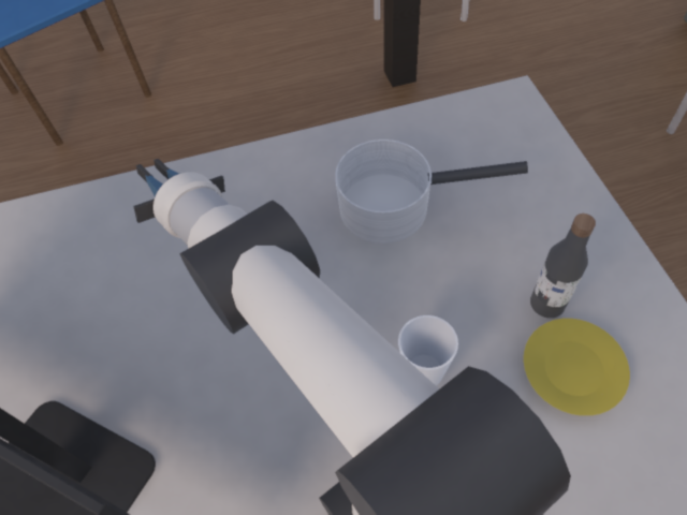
1. Which of the pot at 395,187 and the cup at 428,346 is the camera farther from?
The pot is further.
2. From where the camera stands, is point 136,237 or the bottle at 563,269 closer?
The bottle at 563,269 sits closer.
3. Of point 69,413 and point 424,34, which lies nearer to the camera?
Point 69,413 sits closer.
4. For my depth test, please say which of point 678,185 and the plate at 576,367 is the farther object.
Point 678,185, it's more distant.
